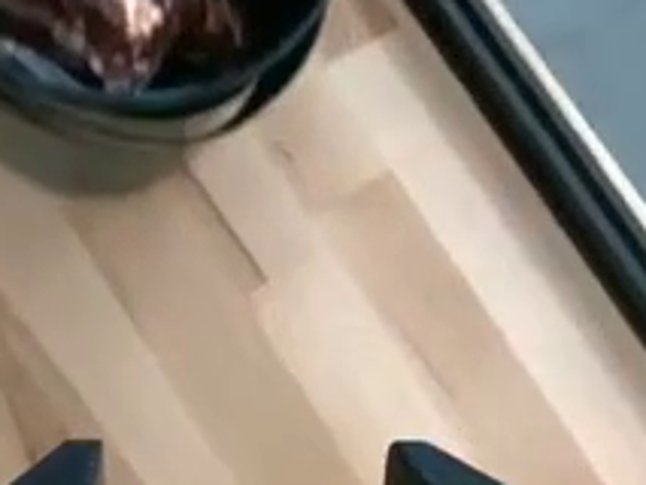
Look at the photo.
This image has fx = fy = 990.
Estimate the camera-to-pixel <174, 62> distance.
approximately 0.344 metres

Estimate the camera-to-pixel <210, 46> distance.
approximately 0.359 metres

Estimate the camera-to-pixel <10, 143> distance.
approximately 0.386 metres

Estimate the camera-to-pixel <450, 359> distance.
approximately 0.411 metres

